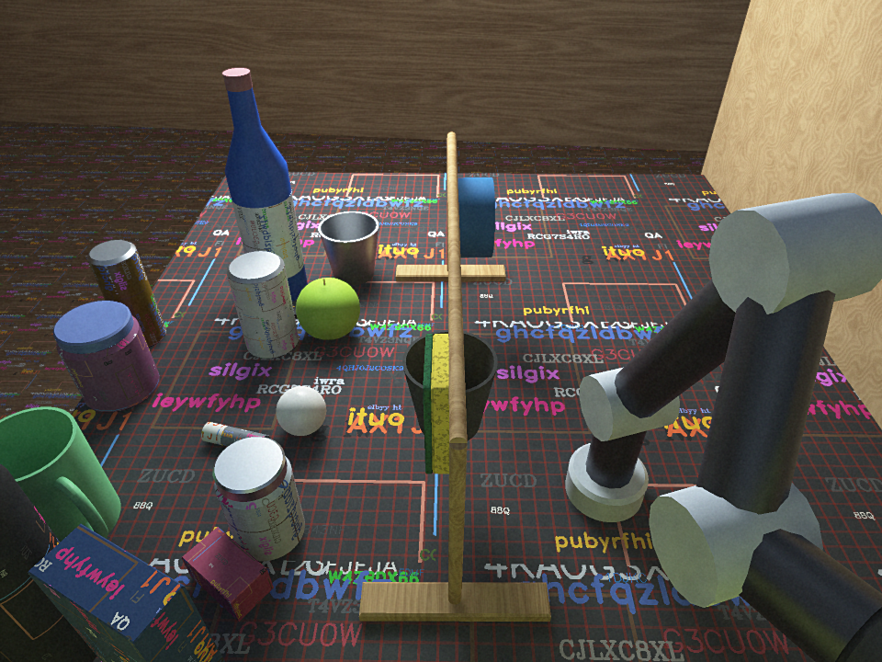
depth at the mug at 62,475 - 0.518 m
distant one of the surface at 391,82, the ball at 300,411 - the surface at 391,82
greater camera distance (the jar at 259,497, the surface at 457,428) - the jar at 259,497
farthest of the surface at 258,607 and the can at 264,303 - the can at 264,303
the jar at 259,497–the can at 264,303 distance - 0.276 m
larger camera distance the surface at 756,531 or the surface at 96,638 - the surface at 96,638
